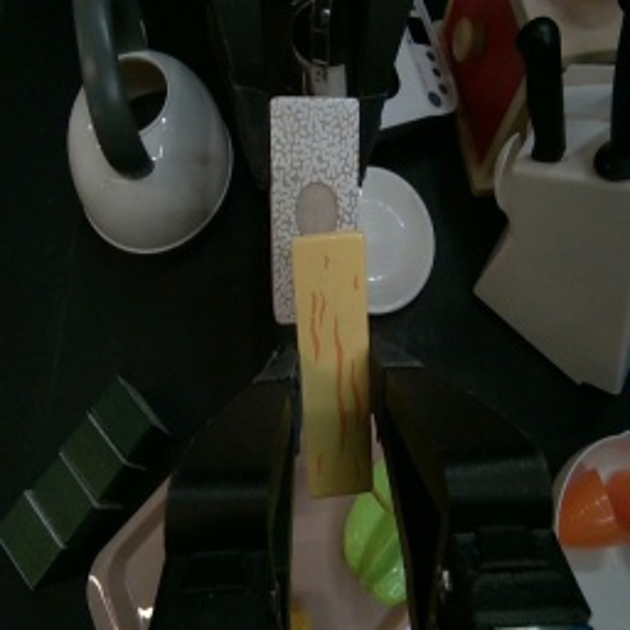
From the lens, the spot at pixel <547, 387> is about 279 millimetres away.
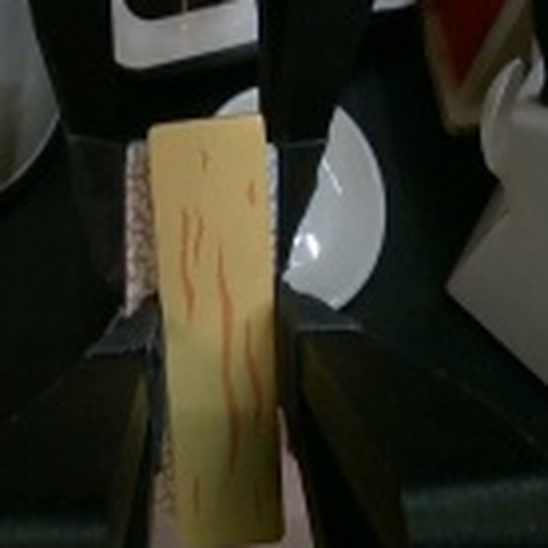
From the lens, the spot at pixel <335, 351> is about 109 millimetres away.
